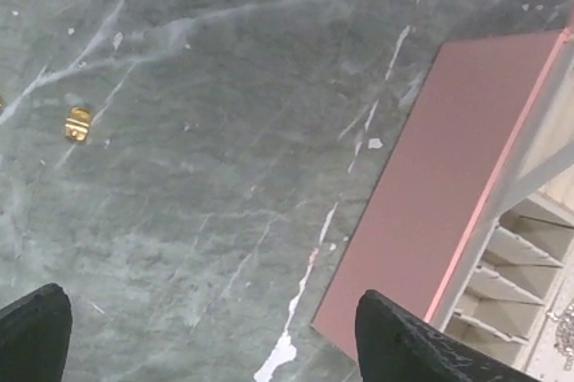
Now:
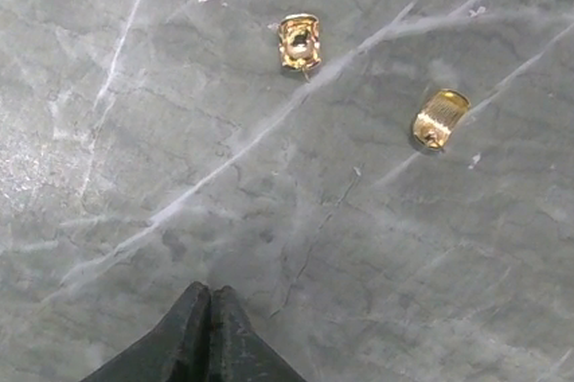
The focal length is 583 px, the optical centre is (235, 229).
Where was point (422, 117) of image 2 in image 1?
[68, 125]
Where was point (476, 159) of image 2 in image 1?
[107, 142]
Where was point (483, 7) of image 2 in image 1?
[84, 62]
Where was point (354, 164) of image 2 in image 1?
[39, 159]
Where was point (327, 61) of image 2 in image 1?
[6, 105]
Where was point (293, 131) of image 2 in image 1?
out of view
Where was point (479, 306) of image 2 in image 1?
[137, 223]
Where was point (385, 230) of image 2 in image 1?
[69, 192]
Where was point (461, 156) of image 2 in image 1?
[99, 142]
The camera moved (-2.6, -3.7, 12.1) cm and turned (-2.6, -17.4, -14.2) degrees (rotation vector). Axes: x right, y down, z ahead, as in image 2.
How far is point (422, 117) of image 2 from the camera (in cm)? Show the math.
In image 1: (68, 125)
Lens distortion: small
Without the rotation = (68, 125) rotated by (2.6, 17.4, 14.2) degrees = (280, 86)
Disparity in x = 280 - 422 = -142 px
Pixels from centre = 280 - 235 = 45 px
Depth = (focal length * move right - pixels from centre * move ahead) / disparity = (583 * (-2.6) - 45 * 12.1) / (-142) = (-1515.8 - 544.5) / (-142) = -2060.3 / (-142) = 14.5 cm
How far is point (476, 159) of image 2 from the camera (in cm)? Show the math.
In image 1: (107, 142)
Lens distortion: small
Without the rotation = (107, 142) rotated by (2.6, 17.4, 14.2) degrees = (312, 109)
Disparity in x = 312 - 476 = -164 px
Pixels from centre = 312 - 235 = 77 px
Depth = (focal length * move right - pixels from centre * move ahead) / disparity = (583 * (-2.6) - 77 * 12.1) / (-164) = (-1515.8 - 931.7) / (-164) = -2447.5 / (-164) = 14.9 cm
